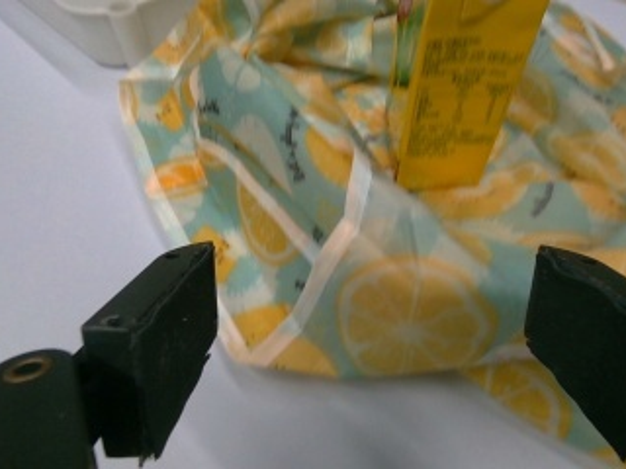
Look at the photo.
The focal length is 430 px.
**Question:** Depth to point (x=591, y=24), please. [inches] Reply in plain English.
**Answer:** The distance between the lens and point (x=591, y=24) is 9.5 in.

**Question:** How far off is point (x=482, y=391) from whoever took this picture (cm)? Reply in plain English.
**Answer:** Looking through the camera, point (x=482, y=391) is about 15.1 cm away.

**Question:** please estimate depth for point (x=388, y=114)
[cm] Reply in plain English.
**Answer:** Point (x=388, y=114) sits 22.6 cm from the camera.

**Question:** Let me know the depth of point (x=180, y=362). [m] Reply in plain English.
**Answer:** The distance from the camera to point (x=180, y=362) is 0.080 m.

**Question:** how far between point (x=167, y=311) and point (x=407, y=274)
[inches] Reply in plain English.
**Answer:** Point (x=407, y=274) lies at a distance from point (x=167, y=311) of about 3.0 in.

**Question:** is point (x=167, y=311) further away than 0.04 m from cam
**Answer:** Yes.

